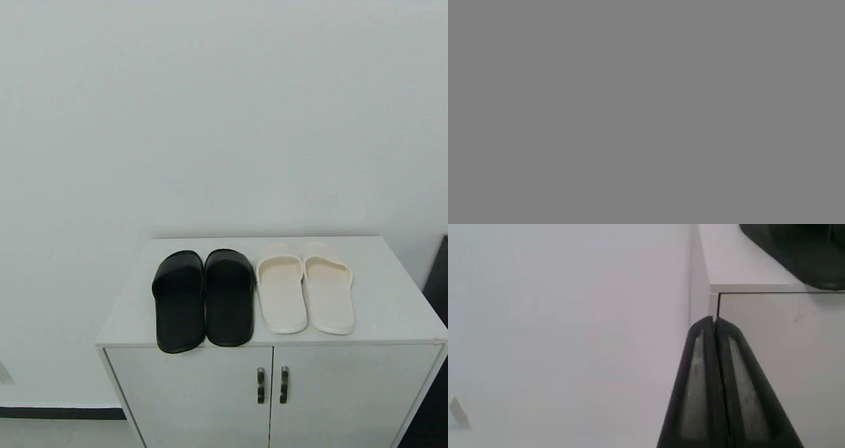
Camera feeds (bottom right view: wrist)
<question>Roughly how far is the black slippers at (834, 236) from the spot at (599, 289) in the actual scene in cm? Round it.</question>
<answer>About 41 cm.</answer>
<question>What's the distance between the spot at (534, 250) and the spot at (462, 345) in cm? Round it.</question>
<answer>About 27 cm.</answer>
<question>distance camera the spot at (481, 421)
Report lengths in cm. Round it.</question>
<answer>About 89 cm.</answer>
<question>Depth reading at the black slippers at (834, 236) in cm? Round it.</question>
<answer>About 38 cm.</answer>
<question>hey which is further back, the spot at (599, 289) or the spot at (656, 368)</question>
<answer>The spot at (656, 368).</answer>
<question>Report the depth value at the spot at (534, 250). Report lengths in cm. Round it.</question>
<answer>About 63 cm.</answer>
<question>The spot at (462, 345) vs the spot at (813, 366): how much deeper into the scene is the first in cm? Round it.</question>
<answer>About 36 cm.</answer>
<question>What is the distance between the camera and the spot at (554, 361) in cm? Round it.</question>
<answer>About 77 cm.</answer>
